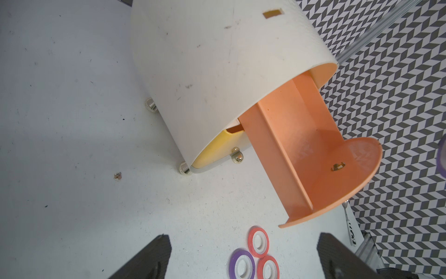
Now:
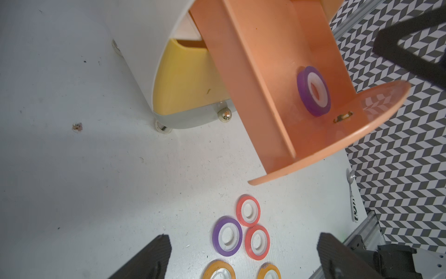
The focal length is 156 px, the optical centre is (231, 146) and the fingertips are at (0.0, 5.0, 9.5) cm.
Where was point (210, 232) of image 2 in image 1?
[227, 265]
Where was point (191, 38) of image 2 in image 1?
[234, 125]
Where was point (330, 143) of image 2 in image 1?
[337, 197]
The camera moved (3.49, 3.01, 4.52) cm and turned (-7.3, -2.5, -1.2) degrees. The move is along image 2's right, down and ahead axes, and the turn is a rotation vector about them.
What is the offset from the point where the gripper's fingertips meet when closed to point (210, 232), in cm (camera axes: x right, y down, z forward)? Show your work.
Match in image 1: (227, 265)
Lens distortion: small
Corrected for the turn = (227, 265) rotated by (7.3, 2.5, 1.2) degrees = (232, 236)
Disparity in x = 232 − 210 = 22 px
Pixels from centre = 232 − 231 = 1 px
Depth = (focal length × move right − pixels from centre × move ahead) / disparity = (156 × 3.49 − 1 × 4.52) / 22 = (544.44 − 4.52) / 22 = 539.92 / 22 = 24.5 cm
Right of the camera ≈ -3.3 cm
Down from the camera ≈ 12.6 cm
Offset = (right, down, depth) − fingertips = (-3.3, 12.6, 24.5) − (0.0, 5.0, 9.5) = (-3.3, 7.6, 15.0) cm
Is that point where the fingertips would close? no
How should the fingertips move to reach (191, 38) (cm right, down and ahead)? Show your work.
Match in image 1: (234, 125)
Lens distortion: small
Corrected for the turn = (234, 125) rotated by (7.3, 2.5, 1.2) degrees = (242, 104)
Disparity in y = 104 − 38 = 66 px
Pixels from centre = 104 − 146 = -42 px
Depth = (focal length × move down − pixels from centre × move ahead) / disparity = (156 × 3.01 − (-42) × 4.52) / 66 = (469.56 − (-189.84)) / 66 = 659.4 / 66 = 10.0 cm
Right of the camera ≈ -2.6 cm
Down from the camera ≈ -6.5 cm
Offset = (right, down, depth) − fingertips = (-2.6, -6.5, 10.0) − (0.0, 5.0, 9.5) = (-2.6, -11.5, 0.5) cm
Is that point where the fingertips would close? no
